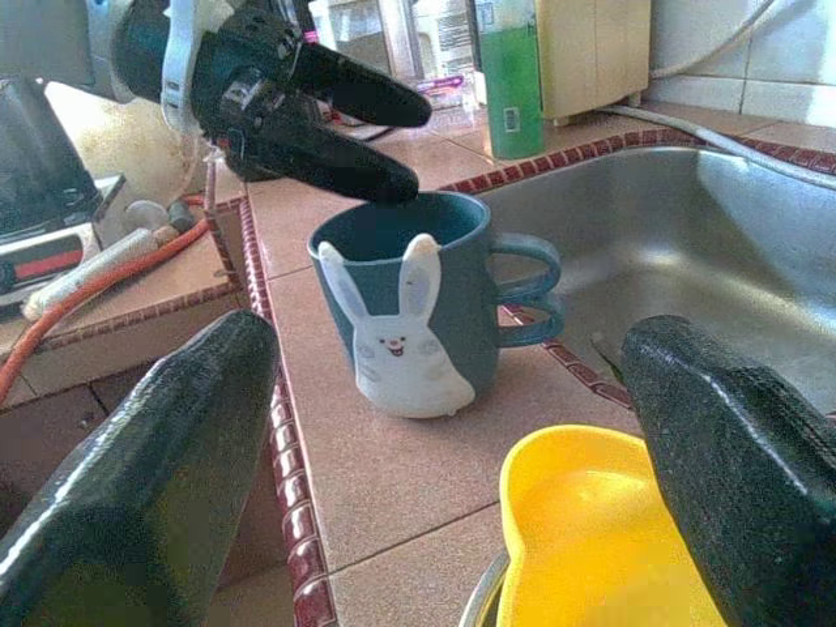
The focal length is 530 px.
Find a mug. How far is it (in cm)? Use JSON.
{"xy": [413, 297], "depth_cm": 20.6}
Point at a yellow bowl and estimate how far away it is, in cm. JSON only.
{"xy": [593, 541], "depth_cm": 14.2}
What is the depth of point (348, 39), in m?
0.850
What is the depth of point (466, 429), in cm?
24.9
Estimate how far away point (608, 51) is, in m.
0.607
